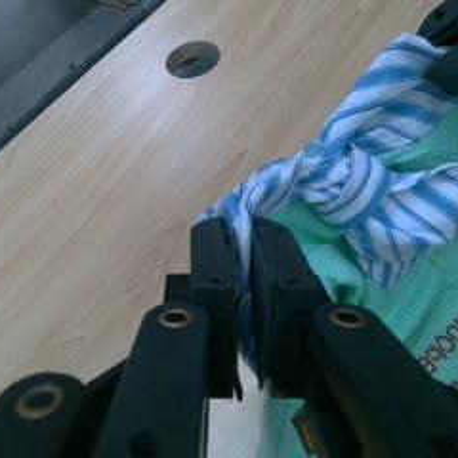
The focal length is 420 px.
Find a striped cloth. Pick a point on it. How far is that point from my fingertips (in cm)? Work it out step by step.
Where the fingertips would meet: at (230, 256), depth ≈ 11.4 cm
Striped cloth: at (397, 212), depth ≈ 11.2 cm
Ahead = object depth − fingertip depth = 11.2 − 11.4 = -0.2 cm
Right of the fingertips ≈ 4.6 cm
Down from the fingertips ≈ -1.2 cm
Straight-line distance = √(ahead² + right² + down²) = √((-0.2)² + 4.6² + (-1.2)²) = 4.8 cm
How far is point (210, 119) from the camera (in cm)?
32.5
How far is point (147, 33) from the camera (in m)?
0.397
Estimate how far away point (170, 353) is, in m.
0.062
